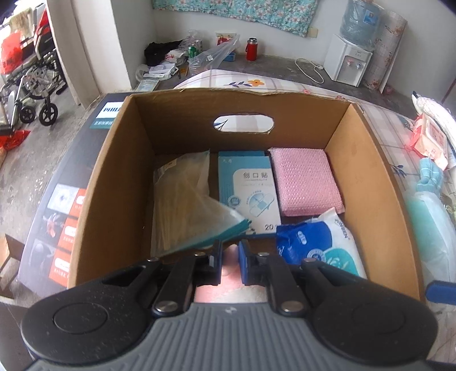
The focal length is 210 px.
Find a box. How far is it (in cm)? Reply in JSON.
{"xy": [246, 178], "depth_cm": 27.6}
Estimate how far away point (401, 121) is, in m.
0.417
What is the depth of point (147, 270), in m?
0.080
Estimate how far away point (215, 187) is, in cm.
27.6
